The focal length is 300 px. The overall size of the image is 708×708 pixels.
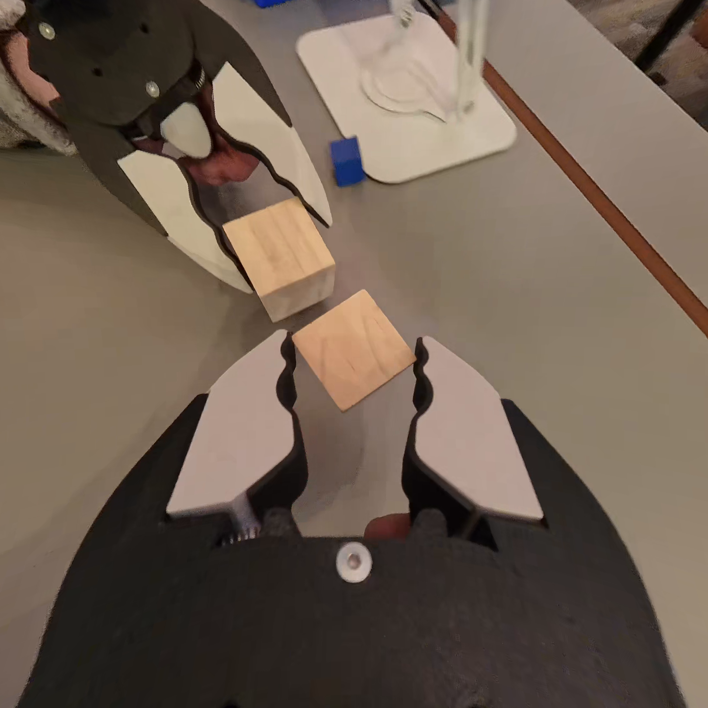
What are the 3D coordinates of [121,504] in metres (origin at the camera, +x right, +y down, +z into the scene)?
(-0.049, 0.031, 0.062)

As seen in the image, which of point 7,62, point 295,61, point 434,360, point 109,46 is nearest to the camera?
point 434,360

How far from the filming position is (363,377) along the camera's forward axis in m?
0.121

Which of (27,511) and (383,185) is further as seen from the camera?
(383,185)

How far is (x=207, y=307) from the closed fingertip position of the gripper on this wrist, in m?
0.152

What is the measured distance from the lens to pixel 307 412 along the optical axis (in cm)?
21.6

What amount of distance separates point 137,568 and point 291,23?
0.511m

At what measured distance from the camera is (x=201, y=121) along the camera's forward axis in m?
0.176

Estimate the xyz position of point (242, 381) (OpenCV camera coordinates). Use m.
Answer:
(-0.037, 0.009, 0.097)

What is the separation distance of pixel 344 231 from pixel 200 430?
0.226 meters

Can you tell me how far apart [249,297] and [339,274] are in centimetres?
7.5

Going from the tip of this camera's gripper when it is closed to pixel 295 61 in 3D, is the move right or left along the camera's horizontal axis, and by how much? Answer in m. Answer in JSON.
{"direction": "left", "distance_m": 0.064}

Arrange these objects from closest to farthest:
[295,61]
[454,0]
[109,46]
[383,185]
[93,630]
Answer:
[93,630], [109,46], [383,185], [295,61], [454,0]

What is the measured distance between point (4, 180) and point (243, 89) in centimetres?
27.3

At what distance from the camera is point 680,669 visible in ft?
0.583

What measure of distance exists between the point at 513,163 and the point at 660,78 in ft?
7.154

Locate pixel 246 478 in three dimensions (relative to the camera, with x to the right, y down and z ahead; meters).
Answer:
(-0.024, 0.028, 0.068)

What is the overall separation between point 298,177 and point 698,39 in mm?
2876

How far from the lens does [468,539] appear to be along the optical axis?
6.6 centimetres

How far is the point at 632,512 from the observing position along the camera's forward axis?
20.3 centimetres

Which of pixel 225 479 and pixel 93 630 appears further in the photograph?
pixel 225 479

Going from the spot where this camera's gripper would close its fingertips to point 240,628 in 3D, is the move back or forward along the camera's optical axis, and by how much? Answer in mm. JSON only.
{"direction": "back", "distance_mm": 102}

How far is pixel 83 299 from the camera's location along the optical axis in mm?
235

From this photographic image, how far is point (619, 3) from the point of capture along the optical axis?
1691 millimetres

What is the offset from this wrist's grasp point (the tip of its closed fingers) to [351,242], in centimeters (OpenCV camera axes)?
(-0.3, -9.0, 11.5)

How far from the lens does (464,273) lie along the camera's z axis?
25.5 cm

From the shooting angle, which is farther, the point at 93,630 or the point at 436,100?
the point at 436,100
